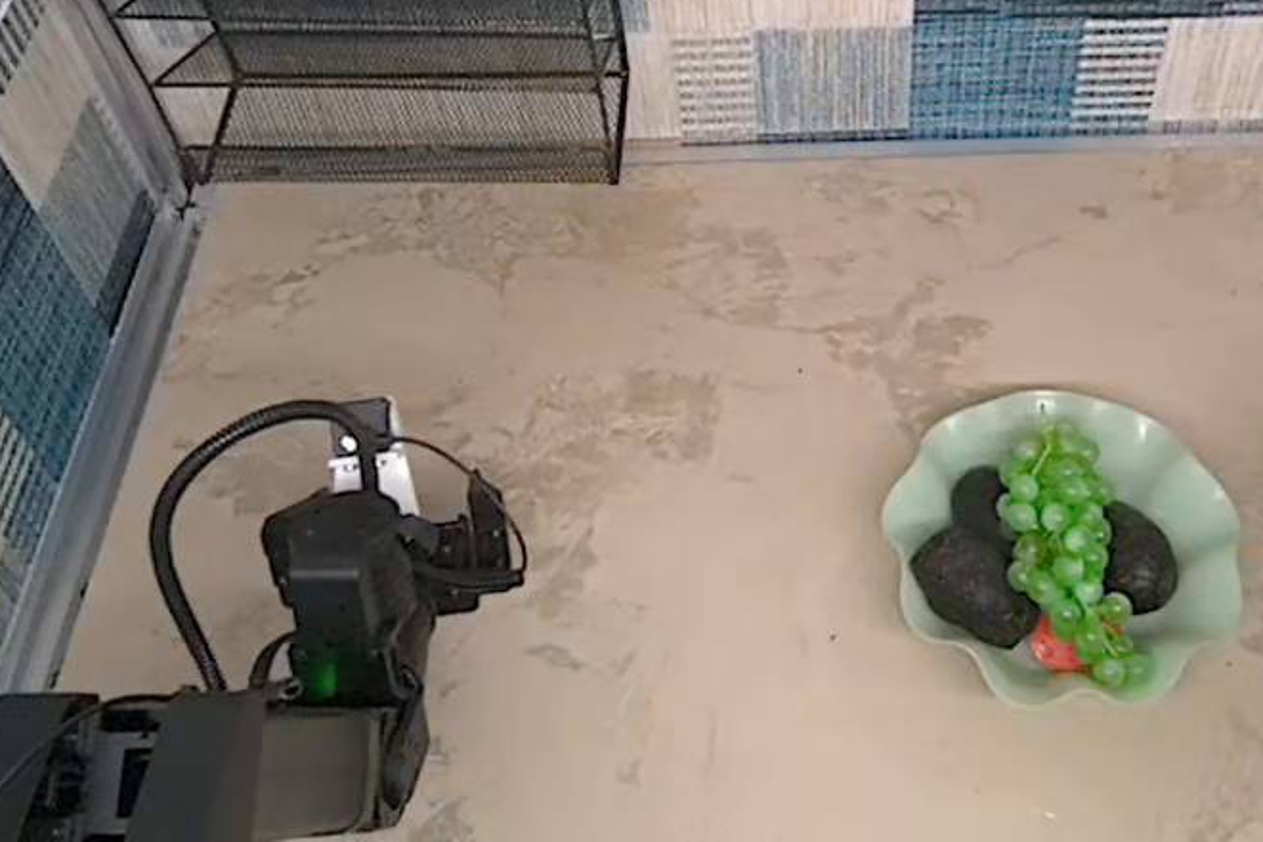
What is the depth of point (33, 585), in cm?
104.1
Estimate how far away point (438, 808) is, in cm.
88.2
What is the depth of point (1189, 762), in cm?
89.5
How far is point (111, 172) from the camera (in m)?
1.192
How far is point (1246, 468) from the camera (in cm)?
103.3
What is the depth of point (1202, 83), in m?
1.235
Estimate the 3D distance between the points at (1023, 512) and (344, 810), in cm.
42.6
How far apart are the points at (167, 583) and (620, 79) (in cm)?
57.1
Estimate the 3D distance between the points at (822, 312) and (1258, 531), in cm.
35.8
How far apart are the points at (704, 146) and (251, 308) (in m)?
0.393
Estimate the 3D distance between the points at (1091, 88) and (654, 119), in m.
0.376
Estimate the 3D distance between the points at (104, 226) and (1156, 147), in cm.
87.6
